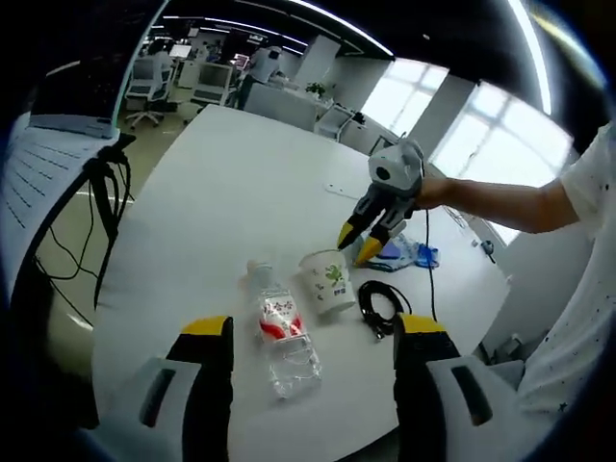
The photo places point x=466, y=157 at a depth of 2099 mm.
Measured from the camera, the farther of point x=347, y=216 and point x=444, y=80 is point x=444, y=80.
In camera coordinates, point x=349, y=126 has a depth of 3160 mm.
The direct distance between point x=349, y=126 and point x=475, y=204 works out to 3378 mm.
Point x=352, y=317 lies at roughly 298 mm from the camera.
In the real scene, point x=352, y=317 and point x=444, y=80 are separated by 3860 mm, point to point.
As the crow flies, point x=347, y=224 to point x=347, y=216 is 205 mm.
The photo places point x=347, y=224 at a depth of 323 mm.
